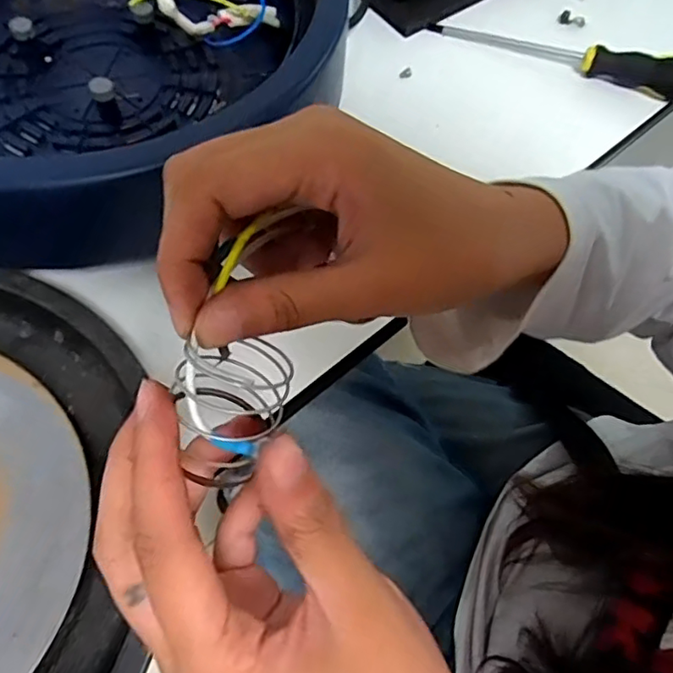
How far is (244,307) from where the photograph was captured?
160mm

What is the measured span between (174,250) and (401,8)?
378 mm

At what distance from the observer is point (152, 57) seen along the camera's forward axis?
1.258ft

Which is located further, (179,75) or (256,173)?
(179,75)

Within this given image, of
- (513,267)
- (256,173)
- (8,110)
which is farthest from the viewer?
(8,110)

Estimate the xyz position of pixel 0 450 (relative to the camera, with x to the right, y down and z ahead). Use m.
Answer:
(-0.144, 0.049, 0.249)

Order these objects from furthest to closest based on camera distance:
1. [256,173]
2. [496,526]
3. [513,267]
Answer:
[496,526]
[513,267]
[256,173]

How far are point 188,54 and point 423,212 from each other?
29.2cm

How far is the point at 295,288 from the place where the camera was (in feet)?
0.540

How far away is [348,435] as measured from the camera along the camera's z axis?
1.392ft

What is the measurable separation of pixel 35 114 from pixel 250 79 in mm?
135

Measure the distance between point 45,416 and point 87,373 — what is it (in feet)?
0.119

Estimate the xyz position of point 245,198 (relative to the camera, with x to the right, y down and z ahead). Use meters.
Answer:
(-0.024, -0.037, 0.154)

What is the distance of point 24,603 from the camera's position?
22.8 cm

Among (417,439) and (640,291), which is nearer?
(640,291)

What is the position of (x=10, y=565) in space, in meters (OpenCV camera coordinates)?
(-0.129, 0.091, 0.232)

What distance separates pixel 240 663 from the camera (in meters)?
0.144

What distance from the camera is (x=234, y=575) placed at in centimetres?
19.3

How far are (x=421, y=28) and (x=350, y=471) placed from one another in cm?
34.5

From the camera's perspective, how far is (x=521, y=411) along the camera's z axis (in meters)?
0.478

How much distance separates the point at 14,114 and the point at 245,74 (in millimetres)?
144

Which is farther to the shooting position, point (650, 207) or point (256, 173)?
point (650, 207)

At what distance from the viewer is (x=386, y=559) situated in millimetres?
404
